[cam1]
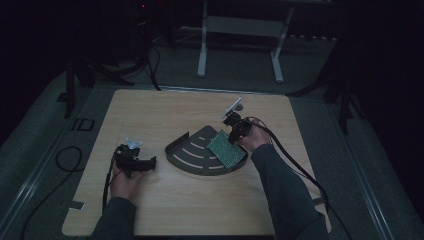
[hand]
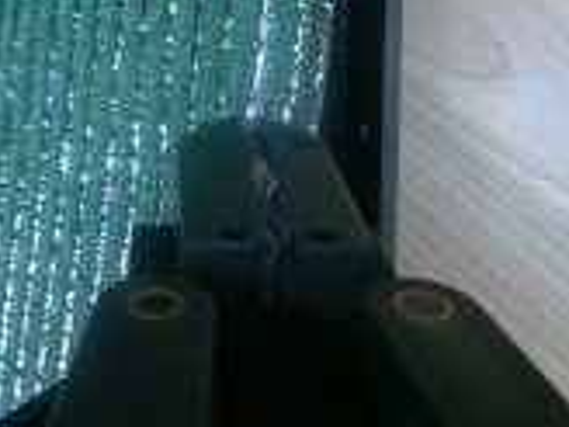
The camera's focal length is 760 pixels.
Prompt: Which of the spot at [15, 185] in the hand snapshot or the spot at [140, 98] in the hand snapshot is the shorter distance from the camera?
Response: The spot at [140, 98] in the hand snapshot

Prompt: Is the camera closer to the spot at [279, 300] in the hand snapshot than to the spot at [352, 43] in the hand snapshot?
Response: Yes

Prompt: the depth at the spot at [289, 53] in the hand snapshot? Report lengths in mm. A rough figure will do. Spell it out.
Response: One hundred fourteen millimetres

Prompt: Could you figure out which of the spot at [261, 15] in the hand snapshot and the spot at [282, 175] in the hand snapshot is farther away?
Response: The spot at [261, 15] in the hand snapshot

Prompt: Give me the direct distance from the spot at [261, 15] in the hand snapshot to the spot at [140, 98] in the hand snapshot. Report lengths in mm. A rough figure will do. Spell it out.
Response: Thirty millimetres

